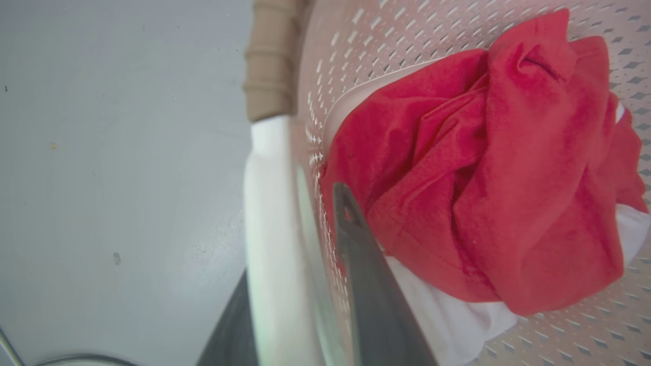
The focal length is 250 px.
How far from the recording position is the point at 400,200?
0.17m

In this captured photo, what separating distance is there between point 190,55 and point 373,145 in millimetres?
236

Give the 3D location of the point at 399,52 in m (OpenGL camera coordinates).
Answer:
(0.057, 0.093, -0.187)

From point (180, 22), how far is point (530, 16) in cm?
34.0

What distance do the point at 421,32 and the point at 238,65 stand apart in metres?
0.19

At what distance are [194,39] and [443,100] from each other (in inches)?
10.56

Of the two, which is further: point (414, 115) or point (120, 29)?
point (120, 29)

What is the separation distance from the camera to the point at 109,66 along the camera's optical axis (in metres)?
0.28

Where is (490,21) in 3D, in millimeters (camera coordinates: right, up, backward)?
(125, 116, -180)

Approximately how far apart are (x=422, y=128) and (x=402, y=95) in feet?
0.11

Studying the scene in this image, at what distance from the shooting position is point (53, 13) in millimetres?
283

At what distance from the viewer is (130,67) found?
282 millimetres

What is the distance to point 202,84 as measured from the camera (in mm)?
273

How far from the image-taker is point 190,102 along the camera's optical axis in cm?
27.0

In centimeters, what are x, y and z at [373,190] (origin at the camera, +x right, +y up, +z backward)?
(3.6, -1.1, -18.1)

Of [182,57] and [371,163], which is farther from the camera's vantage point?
[182,57]

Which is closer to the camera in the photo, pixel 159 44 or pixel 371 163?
pixel 371 163

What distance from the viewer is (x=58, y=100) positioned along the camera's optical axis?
0.940 feet

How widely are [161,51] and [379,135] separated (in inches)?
10.61

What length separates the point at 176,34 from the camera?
0.901 feet

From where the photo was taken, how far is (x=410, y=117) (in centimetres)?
18.9
